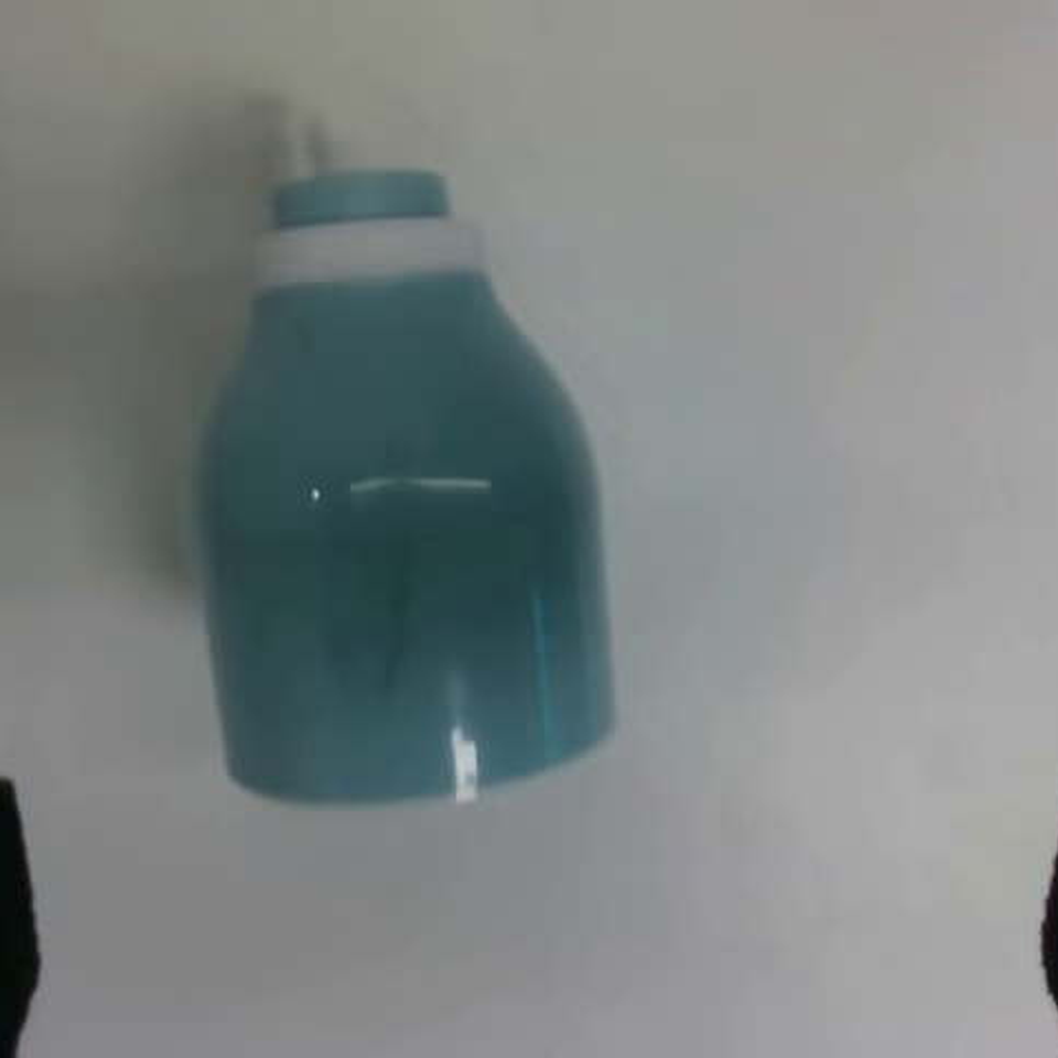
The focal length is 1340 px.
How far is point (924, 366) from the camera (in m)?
0.274
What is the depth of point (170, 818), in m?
0.268
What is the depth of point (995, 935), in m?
0.286
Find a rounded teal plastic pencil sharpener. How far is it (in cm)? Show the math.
Location: (400, 574)
Opposite edges: (377, 169), (419, 796)
Size in the image = sqrt((419 - 377)^2 + (796 - 169)^2) = 628 px
Real size ≈ 8.8 cm
Distance from the camera = focal length * real size / size in the image = 1340 * 8.8 / 628 = 18.8 cm
